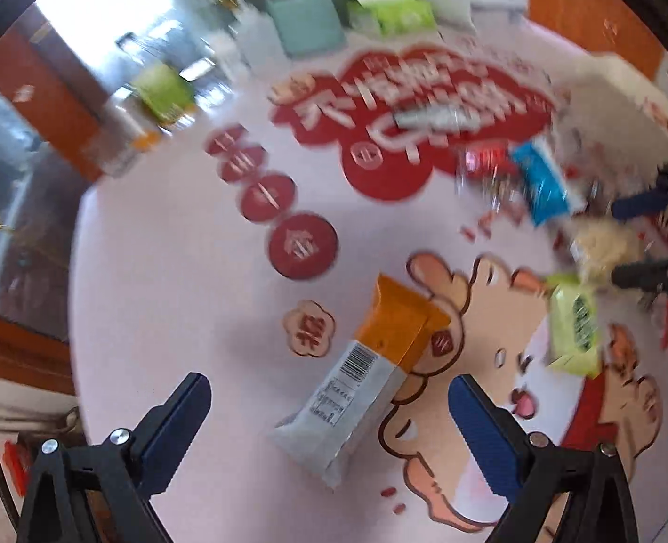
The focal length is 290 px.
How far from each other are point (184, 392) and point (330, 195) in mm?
195

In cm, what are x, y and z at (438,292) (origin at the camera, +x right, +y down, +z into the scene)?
(7.1, 1.3, 18.8)

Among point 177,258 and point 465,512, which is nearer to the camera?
point 465,512

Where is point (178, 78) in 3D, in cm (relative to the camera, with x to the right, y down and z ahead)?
(-22.4, -29.2, 31.2)

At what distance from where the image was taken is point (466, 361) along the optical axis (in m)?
0.17

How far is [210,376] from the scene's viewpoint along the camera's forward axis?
0.641ft

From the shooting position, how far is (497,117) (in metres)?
0.25

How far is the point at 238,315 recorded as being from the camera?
21.1cm

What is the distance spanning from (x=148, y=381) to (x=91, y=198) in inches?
15.42

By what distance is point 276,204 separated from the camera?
9.80 inches

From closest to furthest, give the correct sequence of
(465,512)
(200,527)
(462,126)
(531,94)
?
(465,512) → (200,527) → (462,126) → (531,94)

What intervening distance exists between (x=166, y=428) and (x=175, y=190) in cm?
30.4

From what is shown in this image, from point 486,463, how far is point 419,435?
0.09m

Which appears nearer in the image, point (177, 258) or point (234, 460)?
point (234, 460)

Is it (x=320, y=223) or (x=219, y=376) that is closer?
(x=219, y=376)

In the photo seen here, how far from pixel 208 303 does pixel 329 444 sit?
0.15 m

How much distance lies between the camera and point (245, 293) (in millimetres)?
218

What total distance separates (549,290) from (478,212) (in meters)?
0.08

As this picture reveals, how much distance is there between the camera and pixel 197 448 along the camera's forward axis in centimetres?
17.2

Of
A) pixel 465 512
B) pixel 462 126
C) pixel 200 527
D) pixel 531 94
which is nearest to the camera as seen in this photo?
pixel 465 512

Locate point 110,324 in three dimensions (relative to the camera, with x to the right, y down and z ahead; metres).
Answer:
(-0.241, 0.052, 0.240)

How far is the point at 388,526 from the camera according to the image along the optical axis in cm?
12.9

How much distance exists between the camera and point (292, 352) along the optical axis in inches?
7.54
